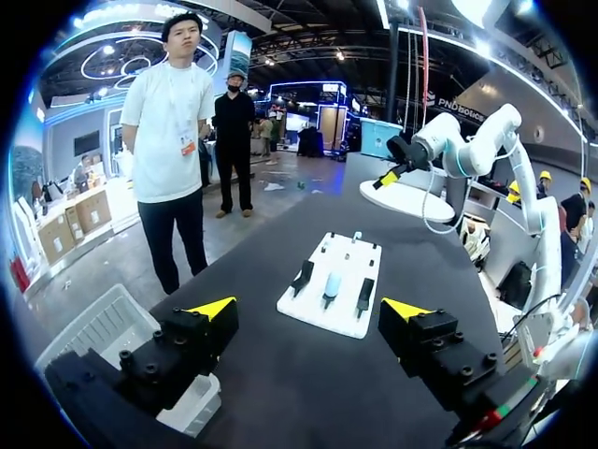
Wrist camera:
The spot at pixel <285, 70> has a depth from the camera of 5147 millimetres.
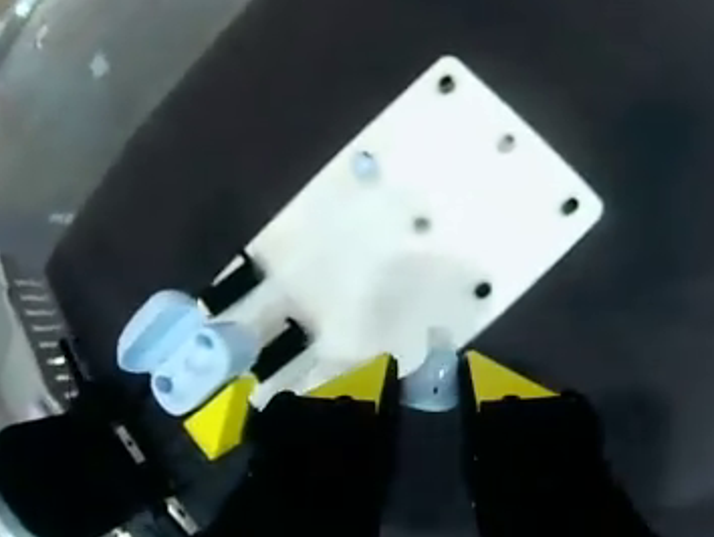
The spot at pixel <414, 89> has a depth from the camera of 288 millimetres.
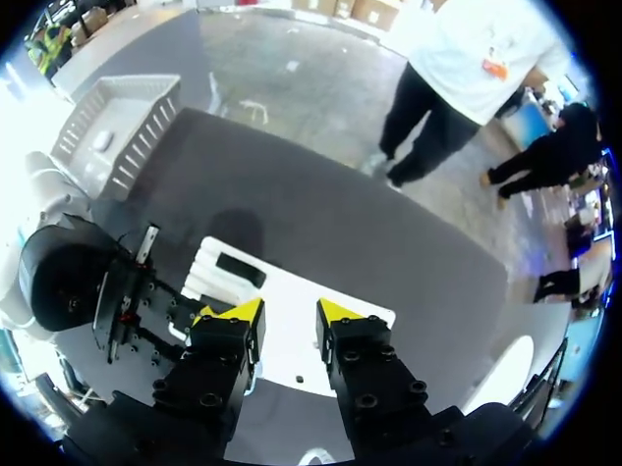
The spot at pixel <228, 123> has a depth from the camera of 289 millimetres.
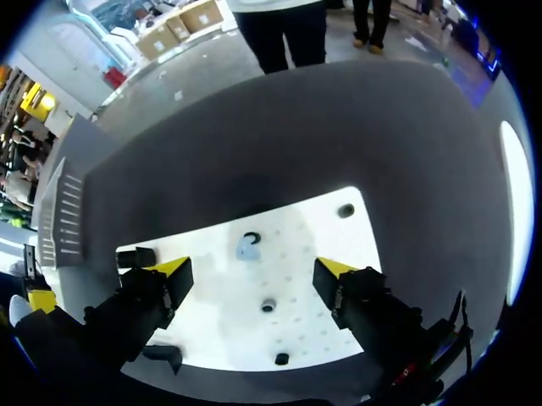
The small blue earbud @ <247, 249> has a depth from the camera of 145 millimetres.
